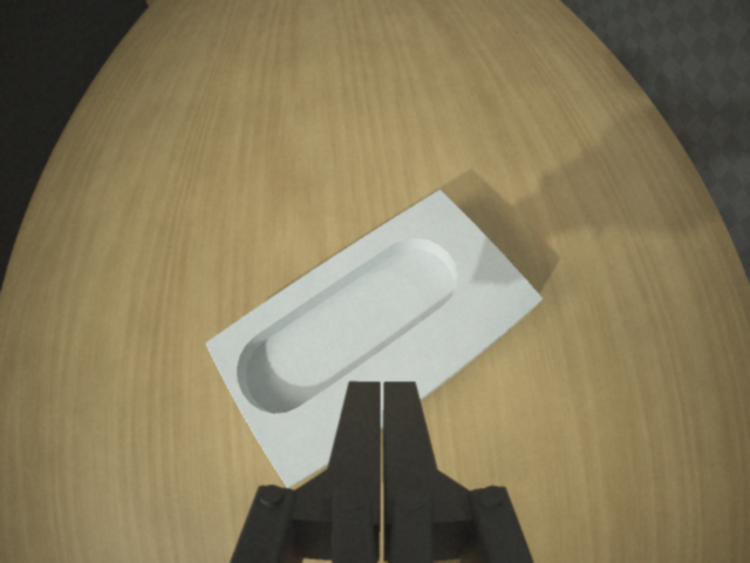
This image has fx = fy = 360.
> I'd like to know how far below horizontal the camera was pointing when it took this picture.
66°
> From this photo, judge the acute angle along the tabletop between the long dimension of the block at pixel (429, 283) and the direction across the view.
35°
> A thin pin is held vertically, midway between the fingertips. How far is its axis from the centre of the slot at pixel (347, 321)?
4.6 centimeters
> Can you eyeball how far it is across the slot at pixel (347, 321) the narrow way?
4.1 centimeters
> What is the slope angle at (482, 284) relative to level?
0°
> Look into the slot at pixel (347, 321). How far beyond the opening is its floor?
1.2 centimeters
